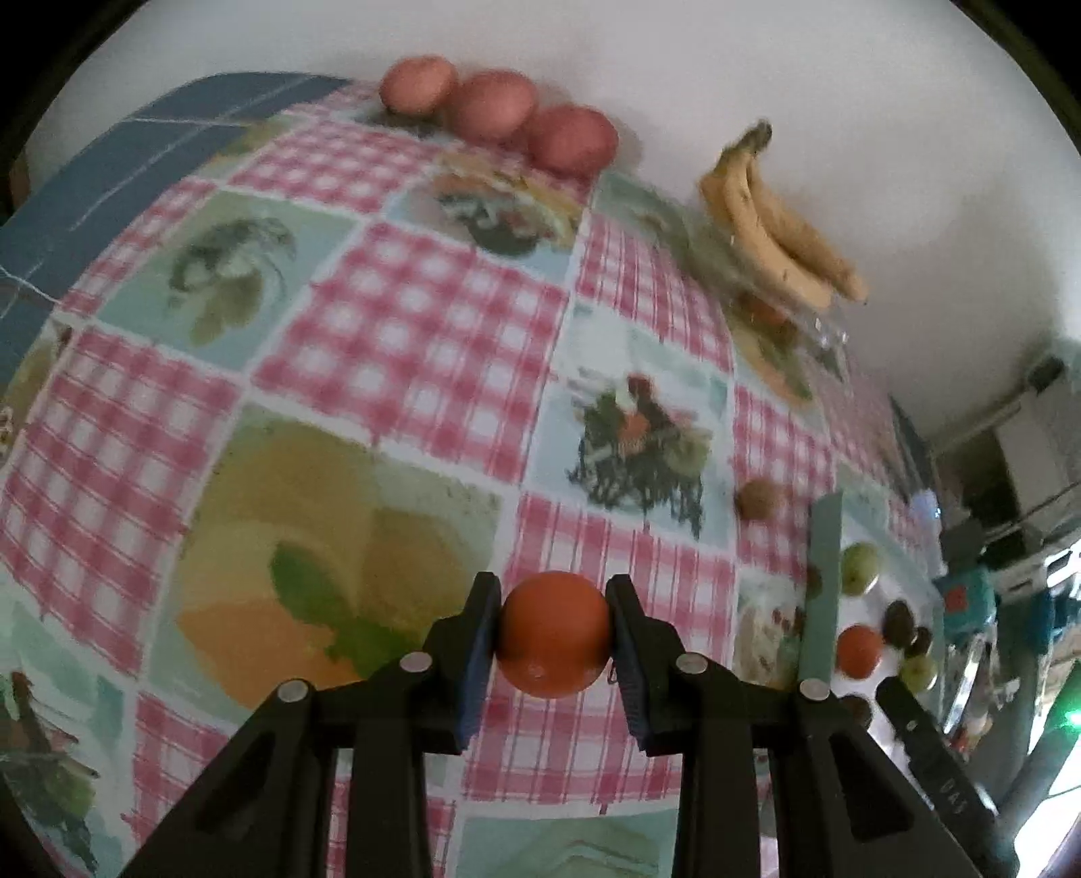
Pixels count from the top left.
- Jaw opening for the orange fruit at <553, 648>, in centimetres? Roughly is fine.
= 3
